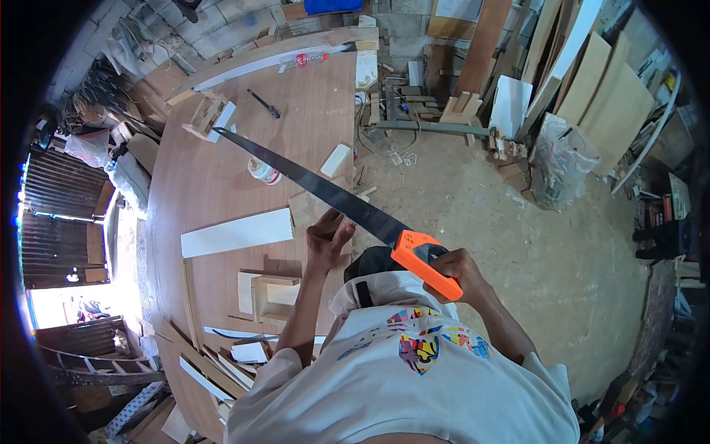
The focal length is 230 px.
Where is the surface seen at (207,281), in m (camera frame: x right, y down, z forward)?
(-0.687, 0.220, 0.784)

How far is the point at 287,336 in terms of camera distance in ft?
1.237

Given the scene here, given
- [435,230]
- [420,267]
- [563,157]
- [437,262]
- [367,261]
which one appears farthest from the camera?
[435,230]

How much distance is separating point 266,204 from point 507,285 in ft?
5.398

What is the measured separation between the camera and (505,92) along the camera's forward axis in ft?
3.890

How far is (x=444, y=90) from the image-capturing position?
1439 mm

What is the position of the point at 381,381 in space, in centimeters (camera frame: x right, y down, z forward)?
(1.6, 16.6, 20.9)

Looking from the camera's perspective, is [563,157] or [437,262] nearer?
[437,262]

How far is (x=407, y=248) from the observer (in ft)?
1.014

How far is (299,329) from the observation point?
1.267 ft

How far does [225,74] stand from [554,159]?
1.955m

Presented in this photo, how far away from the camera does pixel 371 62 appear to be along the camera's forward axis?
78.8cm

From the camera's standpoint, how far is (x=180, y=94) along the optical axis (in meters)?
0.857

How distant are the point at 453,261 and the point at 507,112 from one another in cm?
163.2

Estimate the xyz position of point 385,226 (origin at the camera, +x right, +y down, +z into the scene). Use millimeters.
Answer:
(27, -5, 344)

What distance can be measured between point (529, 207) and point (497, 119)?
736mm

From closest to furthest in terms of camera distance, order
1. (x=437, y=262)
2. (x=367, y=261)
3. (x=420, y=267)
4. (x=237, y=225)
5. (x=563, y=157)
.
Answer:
1. (x=420, y=267)
2. (x=437, y=262)
3. (x=367, y=261)
4. (x=237, y=225)
5. (x=563, y=157)

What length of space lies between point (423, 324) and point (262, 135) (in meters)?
0.882

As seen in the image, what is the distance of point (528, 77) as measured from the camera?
1.057 metres

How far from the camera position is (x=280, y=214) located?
0.761 m

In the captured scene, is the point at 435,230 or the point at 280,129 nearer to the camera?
the point at 280,129

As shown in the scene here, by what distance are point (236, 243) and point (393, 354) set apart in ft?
2.445

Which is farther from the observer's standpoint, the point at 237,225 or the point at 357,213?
the point at 237,225
